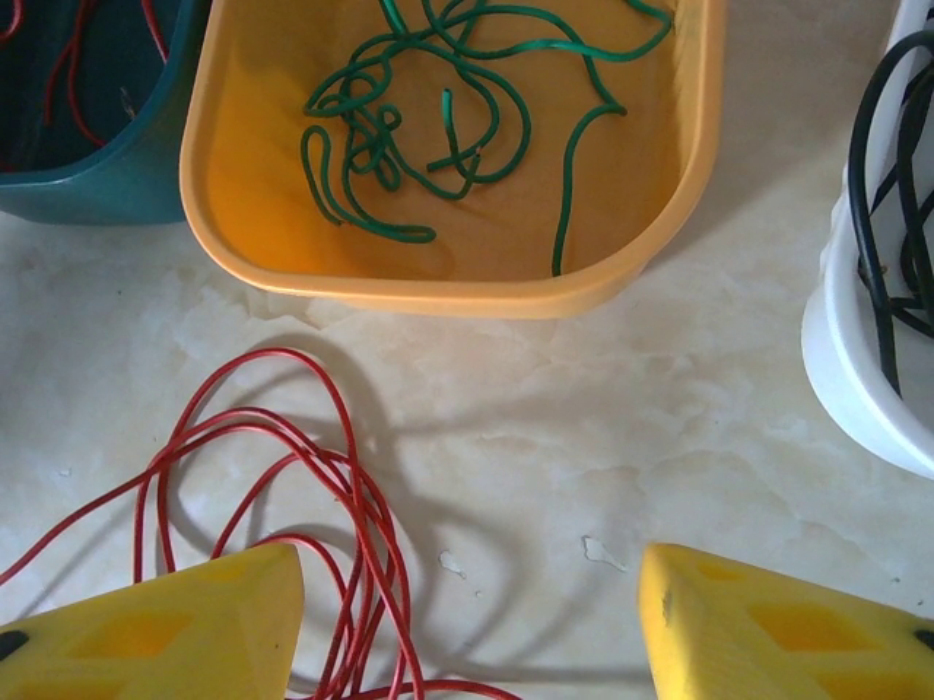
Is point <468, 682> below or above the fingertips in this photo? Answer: below
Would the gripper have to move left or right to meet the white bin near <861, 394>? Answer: right
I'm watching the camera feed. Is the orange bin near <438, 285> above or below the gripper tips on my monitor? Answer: above
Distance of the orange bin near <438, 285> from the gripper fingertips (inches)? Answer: about 3.2 inches
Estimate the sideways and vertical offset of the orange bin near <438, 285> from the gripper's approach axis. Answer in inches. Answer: left 0.3 inches; up 0.9 inches
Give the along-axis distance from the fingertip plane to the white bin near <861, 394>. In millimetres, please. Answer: about 42 millimetres
